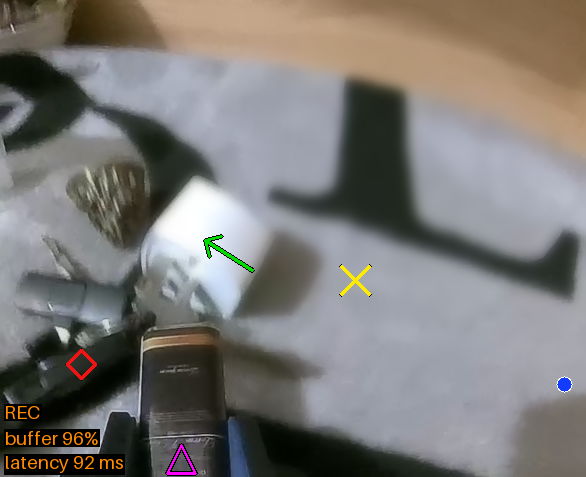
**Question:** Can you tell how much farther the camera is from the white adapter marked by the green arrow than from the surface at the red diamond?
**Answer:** About 2.1 centimetres further away.

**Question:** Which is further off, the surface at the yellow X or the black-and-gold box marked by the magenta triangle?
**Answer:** That would be the surface at the yellow X.

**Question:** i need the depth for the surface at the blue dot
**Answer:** I'd say 17.7 centimetres.

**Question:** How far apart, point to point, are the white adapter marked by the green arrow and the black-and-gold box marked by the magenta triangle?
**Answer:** 7.2 centimetres

